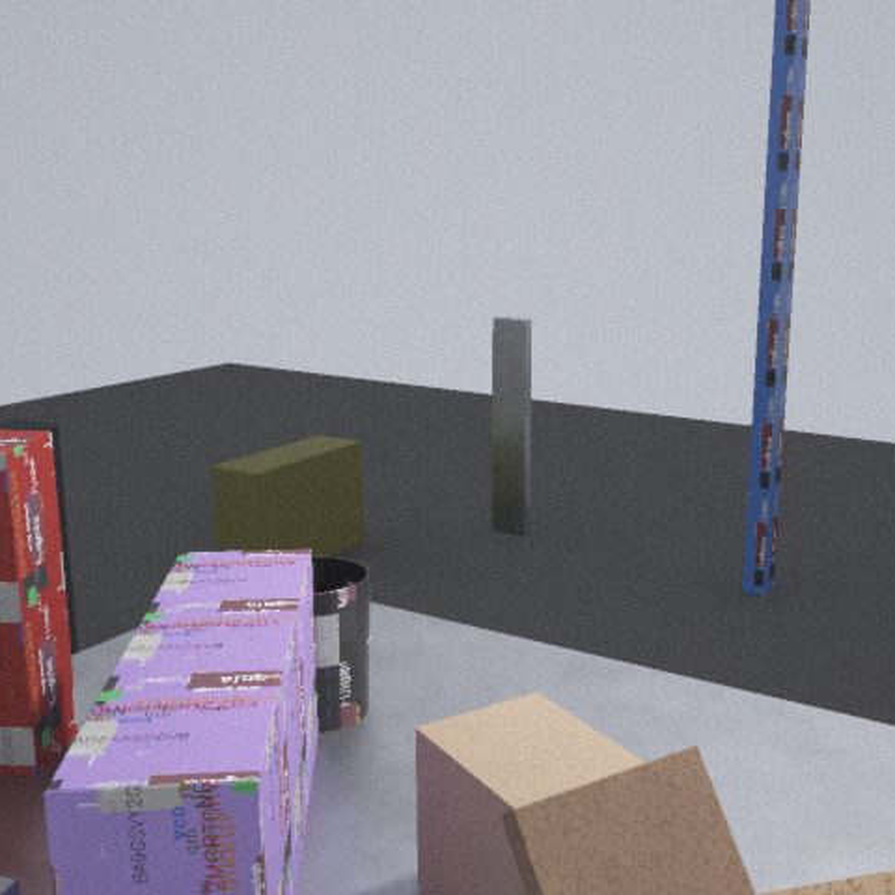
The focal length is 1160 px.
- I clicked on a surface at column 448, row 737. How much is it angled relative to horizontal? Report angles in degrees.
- About 1 deg
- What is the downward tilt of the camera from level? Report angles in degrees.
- About 13 deg
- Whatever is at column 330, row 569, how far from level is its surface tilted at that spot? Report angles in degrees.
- About 89 deg
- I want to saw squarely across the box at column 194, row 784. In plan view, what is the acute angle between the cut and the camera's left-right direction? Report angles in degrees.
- About 2 deg
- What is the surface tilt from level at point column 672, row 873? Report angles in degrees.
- About 52 deg
